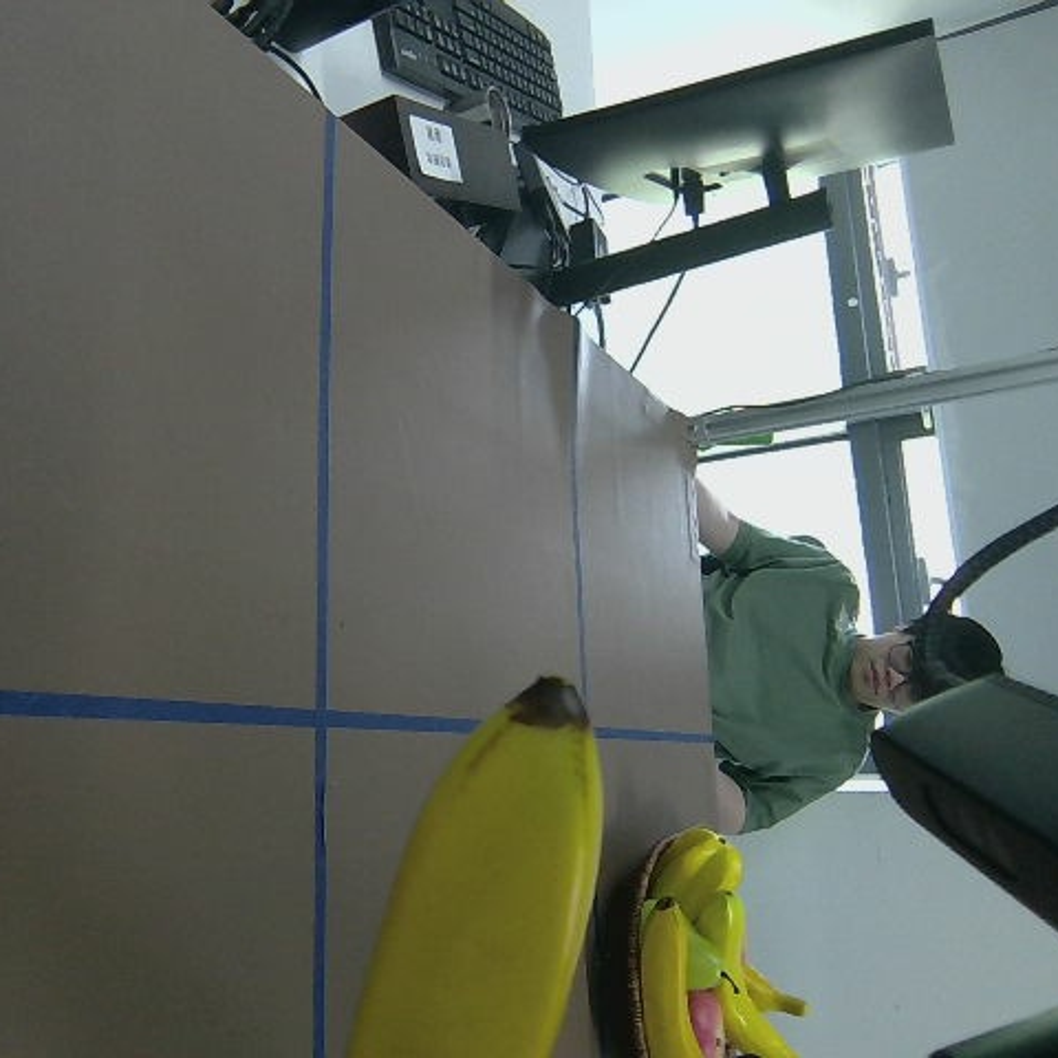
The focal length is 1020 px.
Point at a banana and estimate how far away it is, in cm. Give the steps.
Location: (477, 953)
Edges: (404, 854), (591, 904)
Span in pixels = sqrt((591 - 404)^2 + (904 - 854)^2) = 194 px
True span ≈ 3.4 cm
Distance = focal length * true span / span in pixels = 1020 * 3.4 / 194 = 17.9 cm
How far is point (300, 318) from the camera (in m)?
0.627
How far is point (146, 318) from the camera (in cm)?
51.4
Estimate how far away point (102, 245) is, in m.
0.493
